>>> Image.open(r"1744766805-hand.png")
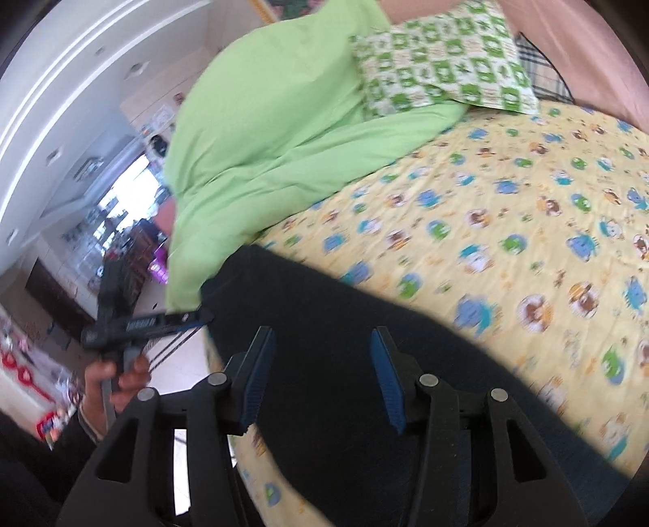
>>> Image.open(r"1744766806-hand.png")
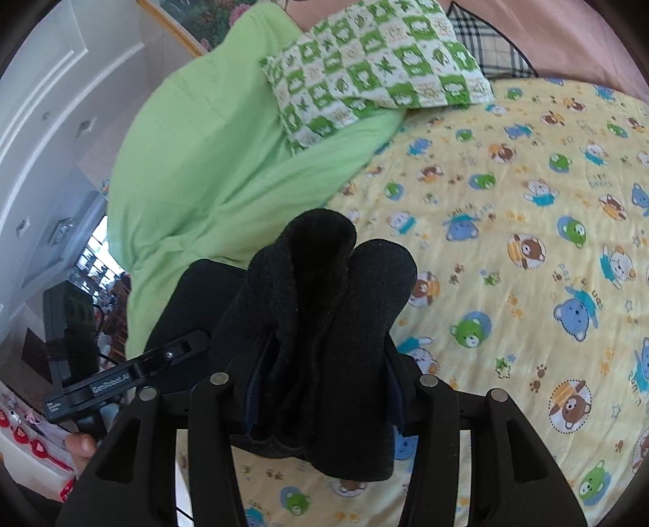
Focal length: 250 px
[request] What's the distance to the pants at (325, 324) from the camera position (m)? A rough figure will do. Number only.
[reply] 0.10
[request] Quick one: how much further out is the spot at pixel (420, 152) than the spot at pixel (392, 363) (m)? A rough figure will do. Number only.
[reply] 0.17
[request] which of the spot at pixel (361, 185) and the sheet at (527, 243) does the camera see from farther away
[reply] spot at pixel (361, 185)
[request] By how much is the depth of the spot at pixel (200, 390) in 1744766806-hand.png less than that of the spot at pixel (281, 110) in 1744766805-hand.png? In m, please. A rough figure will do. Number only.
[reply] 0.40
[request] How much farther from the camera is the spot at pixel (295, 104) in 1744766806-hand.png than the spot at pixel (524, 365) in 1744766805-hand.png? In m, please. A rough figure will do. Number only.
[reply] 0.21
